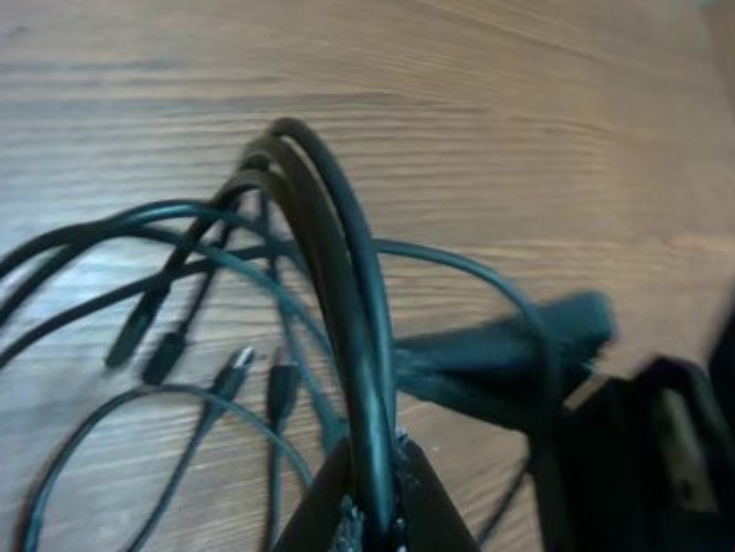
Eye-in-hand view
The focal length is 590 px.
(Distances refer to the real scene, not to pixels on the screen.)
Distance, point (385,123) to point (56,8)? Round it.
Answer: 22 centimetres
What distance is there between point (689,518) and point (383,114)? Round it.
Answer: 35 centimetres
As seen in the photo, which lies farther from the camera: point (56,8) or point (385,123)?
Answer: point (385,123)
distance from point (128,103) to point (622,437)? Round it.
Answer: 30 centimetres
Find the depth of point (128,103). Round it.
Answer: 33 centimetres
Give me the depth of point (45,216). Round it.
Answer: 30 centimetres
